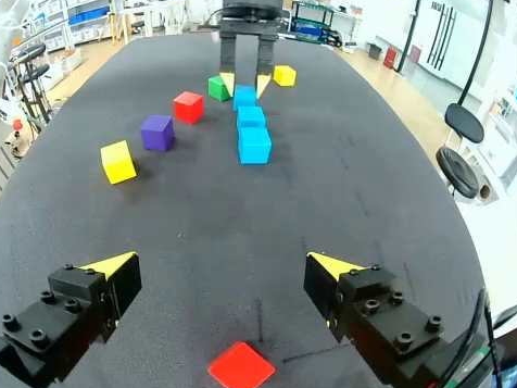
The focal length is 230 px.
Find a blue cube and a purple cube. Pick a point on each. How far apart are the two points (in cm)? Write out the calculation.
Blue cube: pixel (253, 139), depth ≈ 24.2 cm
Purple cube: pixel (156, 128), depth ≈ 24.4 cm
Offset across the image ≈ 10.8 cm
Depth offset = 24.4 − 24.2 = 0.2 cm
Distance = √(offset across the image² + depth offset²) = √(10.8² + 0.2²) = 10.8 cm
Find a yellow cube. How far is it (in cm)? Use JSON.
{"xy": [116, 157], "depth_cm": 21.2}
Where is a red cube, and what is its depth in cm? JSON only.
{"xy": [188, 104], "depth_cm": 28.2}
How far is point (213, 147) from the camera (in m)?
0.274
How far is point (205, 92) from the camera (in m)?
0.364
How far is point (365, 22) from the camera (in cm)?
342.6
